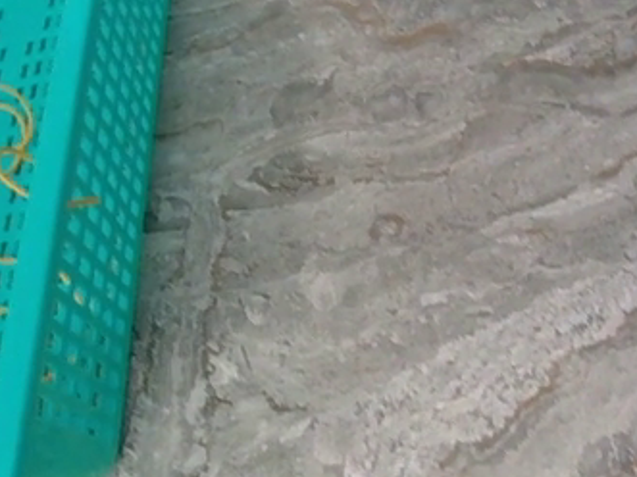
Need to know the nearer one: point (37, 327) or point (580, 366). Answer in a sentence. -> Looking at point (37, 327) and point (580, 366), the camera sits closer to point (37, 327).
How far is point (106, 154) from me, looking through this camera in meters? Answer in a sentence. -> Point (106, 154) is at a depth of 0.290 meters.
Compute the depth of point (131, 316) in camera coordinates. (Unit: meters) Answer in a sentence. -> Point (131, 316) lies at roughly 0.314 meters from the camera.
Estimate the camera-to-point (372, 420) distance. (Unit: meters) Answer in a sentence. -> The depth of point (372, 420) is 0.276 meters.
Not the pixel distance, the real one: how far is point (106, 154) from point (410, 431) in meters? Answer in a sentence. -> Between point (106, 154) and point (410, 431), the distance is 0.155 meters.
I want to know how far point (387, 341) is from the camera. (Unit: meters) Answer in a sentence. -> The distance from the camera to point (387, 341) is 0.285 meters.
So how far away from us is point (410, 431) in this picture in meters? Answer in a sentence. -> In this image, the depth of point (410, 431) is roughly 0.270 meters.
